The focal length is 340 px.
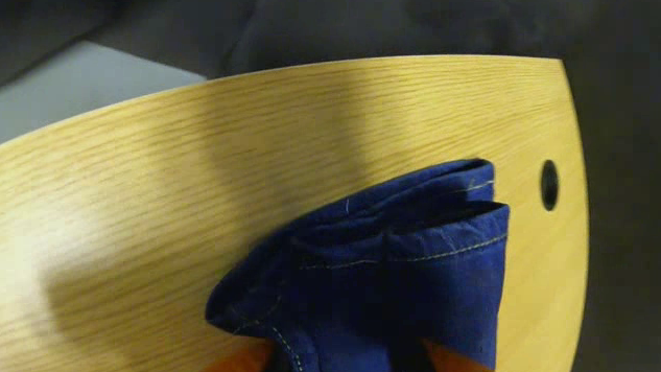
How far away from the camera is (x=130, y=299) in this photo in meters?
0.113

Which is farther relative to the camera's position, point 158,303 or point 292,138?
point 292,138

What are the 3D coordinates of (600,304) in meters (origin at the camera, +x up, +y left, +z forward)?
(-0.227, -0.464, 0.400)

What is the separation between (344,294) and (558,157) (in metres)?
0.330

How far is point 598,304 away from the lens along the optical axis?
405 millimetres

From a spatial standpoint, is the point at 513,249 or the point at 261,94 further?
the point at 513,249

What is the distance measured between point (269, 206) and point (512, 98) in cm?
24.8

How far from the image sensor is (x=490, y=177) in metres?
0.208

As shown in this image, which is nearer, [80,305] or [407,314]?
[80,305]

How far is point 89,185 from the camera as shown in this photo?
4.23 inches

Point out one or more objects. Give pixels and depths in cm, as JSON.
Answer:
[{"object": "table", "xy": [98, 236], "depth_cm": 10.8}, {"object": "jeans", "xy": [391, 288], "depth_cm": 15.3}]

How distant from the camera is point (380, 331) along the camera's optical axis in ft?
0.493

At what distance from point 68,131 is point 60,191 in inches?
1.08

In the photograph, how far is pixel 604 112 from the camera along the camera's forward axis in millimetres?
317

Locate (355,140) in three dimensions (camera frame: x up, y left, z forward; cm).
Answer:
(2.7, -1.3, 17.3)

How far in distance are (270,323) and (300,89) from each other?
12.3 centimetres

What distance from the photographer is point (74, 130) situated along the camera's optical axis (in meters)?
0.104

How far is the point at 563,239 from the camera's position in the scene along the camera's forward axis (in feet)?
1.120
